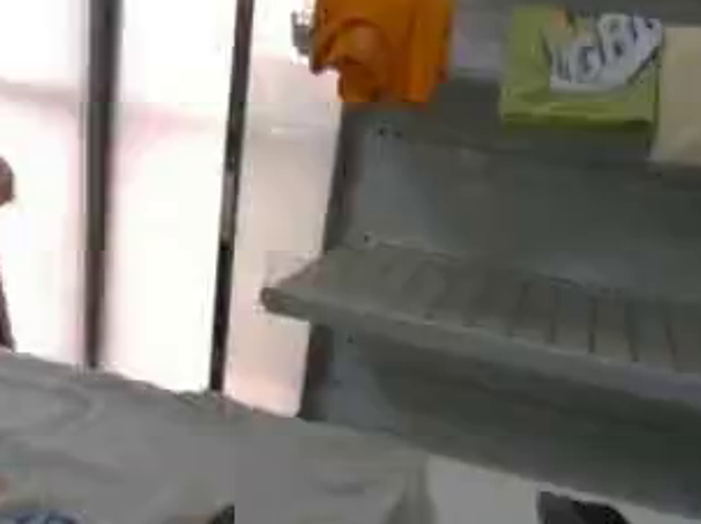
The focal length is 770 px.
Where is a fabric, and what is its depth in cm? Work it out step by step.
Position in the image: (579, 59)
Edge pixels: (505, 63), (657, 73)
Size in pixels = √((657 - 505)² + (73 - 63)²) = 152 px
True size ≈ 18.2 cm
Distance from the camera = focal length · true size / size in pixels = 770 · 18.2 / 152 = 92.2 cm
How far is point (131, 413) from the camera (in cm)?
55.4
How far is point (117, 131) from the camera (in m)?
1.813
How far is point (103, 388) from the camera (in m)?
0.585
